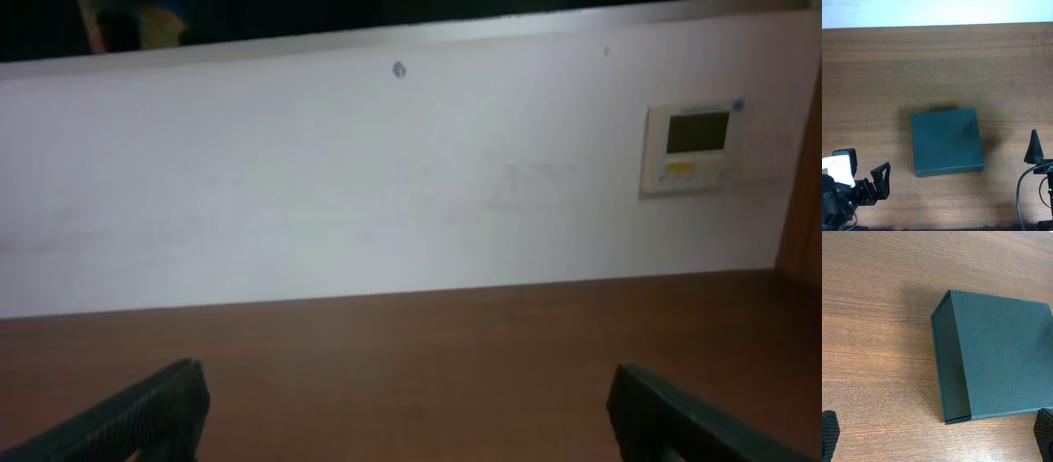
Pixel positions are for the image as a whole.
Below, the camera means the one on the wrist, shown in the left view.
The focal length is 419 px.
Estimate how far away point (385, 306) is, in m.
0.63
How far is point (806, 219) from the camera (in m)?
0.59
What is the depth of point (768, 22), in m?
0.53
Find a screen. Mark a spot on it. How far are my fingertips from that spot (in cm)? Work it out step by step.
Where the fingertips would meet: at (406, 382), depth ≈ 9.5 cm
Screen: at (695, 145), depth ≈ 57.5 cm
Ahead = object depth - fingertip depth = 57.5 - 9.5 = 48.0 cm
Right of the fingertips ≈ 40.2 cm
Down from the fingertips ≈ -15.2 cm
Total distance = √(ahead² + right² + down²) = √(48.0² + 40.2² + (-15.2)²) = 64.4 cm
